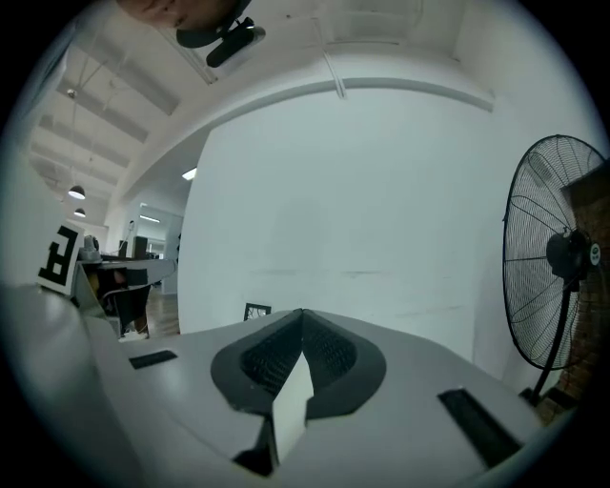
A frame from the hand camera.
Q: I need to know which of the surface at (x=372, y=279) and the surface at (x=181, y=262) is farther from the camera.
A: My answer is the surface at (x=181, y=262).
Q: I need to know which of the surface at (x=435, y=250) and the surface at (x=264, y=152) is farther from the camera.
A: My answer is the surface at (x=264, y=152).
Q: Camera-to-surface at (x=399, y=166) range?
A: 476 millimeters from the camera.
Q: Quick check: how far is the surface at (x=399, y=166) from the surface at (x=181, y=262)?
A: My estimate is 1236 millimeters.
Q: Looking at this photo, what's the depth of the surface at (x=413, y=192)?
A: 447 millimeters or so.
Q: Not the pixel distance, the real one: how far is the surface at (x=264, y=152) from the surface at (x=435, y=250)?
A: I'd say 867 millimeters.
Q: The surface at (x=395, y=151) — depth?
A: 491 millimeters or so.
Q: I need the actual distance from the surface at (x=413, y=192) to the surface at (x=395, y=151), not the on-screen one.
A: Looks like 201 millimeters.
